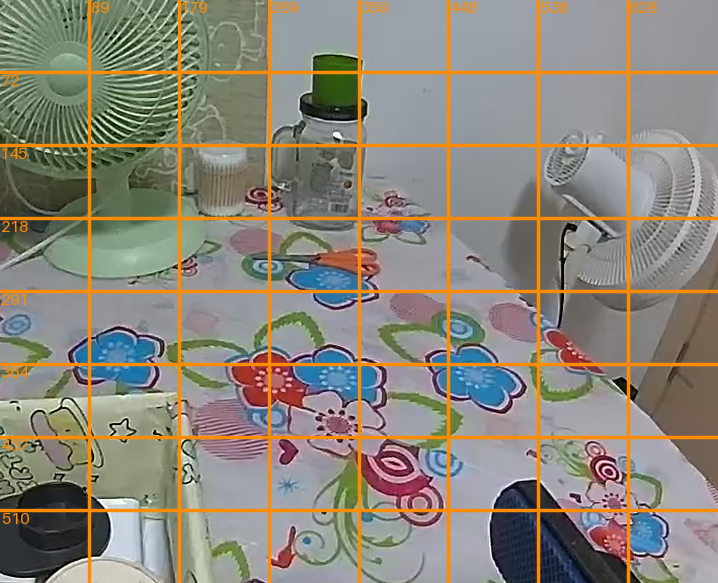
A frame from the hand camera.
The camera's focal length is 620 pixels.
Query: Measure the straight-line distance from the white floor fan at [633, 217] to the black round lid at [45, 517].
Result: Just about 84.5 cm.
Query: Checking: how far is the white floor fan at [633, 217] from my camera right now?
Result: About 85.7 cm.
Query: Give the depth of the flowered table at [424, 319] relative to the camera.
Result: About 56.4 cm from the camera.
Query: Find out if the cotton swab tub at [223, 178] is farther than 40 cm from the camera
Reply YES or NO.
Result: YES
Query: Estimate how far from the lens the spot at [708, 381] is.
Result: Looks like 133.5 cm.
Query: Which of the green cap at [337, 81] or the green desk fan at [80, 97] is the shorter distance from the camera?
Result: The green desk fan, it seems.
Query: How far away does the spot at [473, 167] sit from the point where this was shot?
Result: It's roughly 93.5 cm from the lens.
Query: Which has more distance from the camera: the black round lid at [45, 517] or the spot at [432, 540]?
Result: The spot at [432, 540] is farther.
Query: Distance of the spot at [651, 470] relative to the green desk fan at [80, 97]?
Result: Somewhere around 52.3 cm.
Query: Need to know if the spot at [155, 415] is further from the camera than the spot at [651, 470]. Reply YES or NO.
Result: NO
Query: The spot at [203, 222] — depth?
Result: Around 65.5 cm.
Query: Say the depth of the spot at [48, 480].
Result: The camera is 29.7 cm from the spot at [48, 480].
